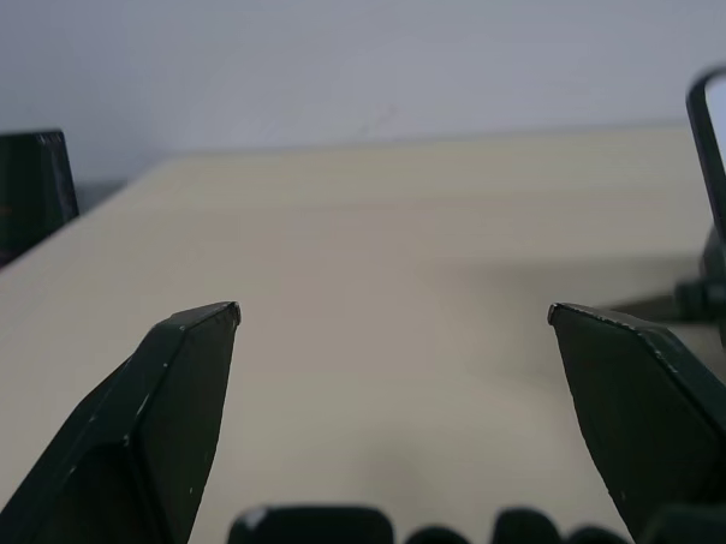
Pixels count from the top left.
Taking depth into account, point (144, 402) and point (206, 426) are 0.9 inches apart.
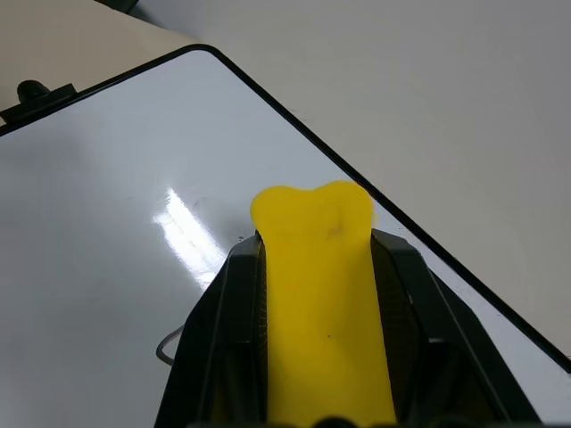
Taking depth into account, point (296, 273) and point (197, 230) are 1.9 inches apart.
